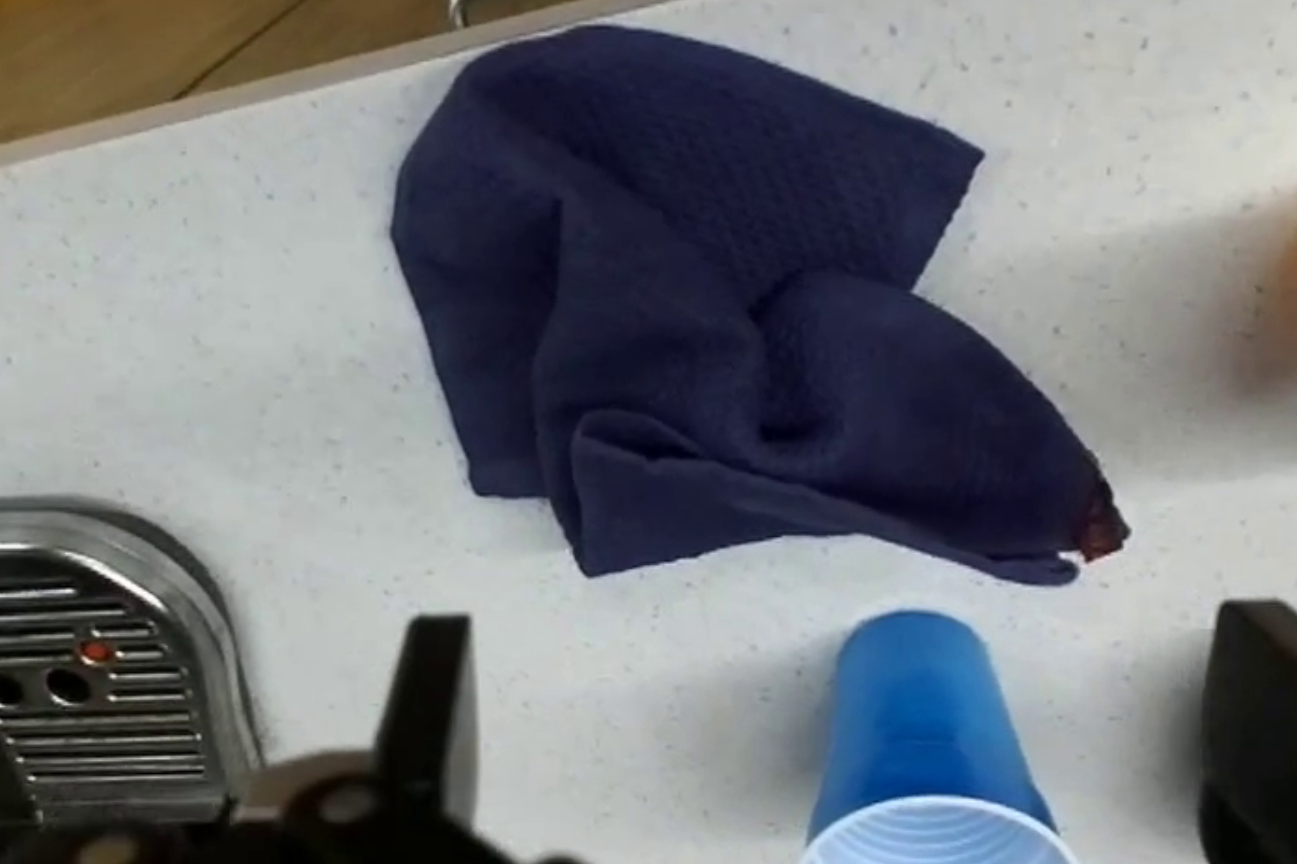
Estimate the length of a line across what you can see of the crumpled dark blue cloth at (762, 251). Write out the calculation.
Actual size ≈ 15.1 cm
Edges: (756, 541), (766, 60)
Size in the image = √((766 − 756)² + (541 − 60)²) = 481 px
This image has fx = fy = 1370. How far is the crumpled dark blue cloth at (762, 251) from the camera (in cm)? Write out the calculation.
Distance = focal length × actual size ÷ size in the image = 1370 × 15.1 ÷ 481 = 43.0 cm
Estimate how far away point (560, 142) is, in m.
0.427
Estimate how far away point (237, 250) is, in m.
0.486
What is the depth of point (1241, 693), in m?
0.151
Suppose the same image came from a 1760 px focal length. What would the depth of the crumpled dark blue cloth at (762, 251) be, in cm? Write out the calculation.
Distance = focal length × actual size ÷ size in the image = 1760 × 15.1 ÷ 481 = 55.3 cm
